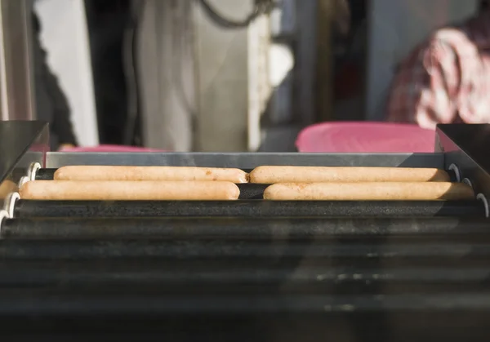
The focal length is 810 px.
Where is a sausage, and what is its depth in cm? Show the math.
Location: (128, 190)
Edges: (20, 190), (239, 190)
Size in pixels = 239 - 20 = 219 px
True size: about 20.2 cm
Distance = focal length * true size / size in pixels = 810 * 20.2 / 219 = 74.7 cm
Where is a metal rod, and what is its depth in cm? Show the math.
Location: (247, 210)
Edges: (15, 210), (483, 210)
Size in pixels = 483 - 15 = 468 px
True size: about 41.5 cm
Distance = focal length * true size / size in pixels = 810 * 41.5 / 468 = 71.8 cm
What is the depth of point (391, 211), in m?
0.720
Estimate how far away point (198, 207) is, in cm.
71.7
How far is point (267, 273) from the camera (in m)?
0.630
